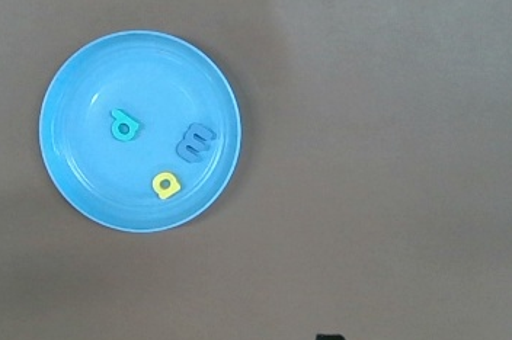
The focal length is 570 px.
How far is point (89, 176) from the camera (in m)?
0.572
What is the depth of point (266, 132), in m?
0.567
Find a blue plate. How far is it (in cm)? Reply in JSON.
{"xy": [82, 172], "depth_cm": 57.0}
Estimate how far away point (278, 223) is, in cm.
57.6
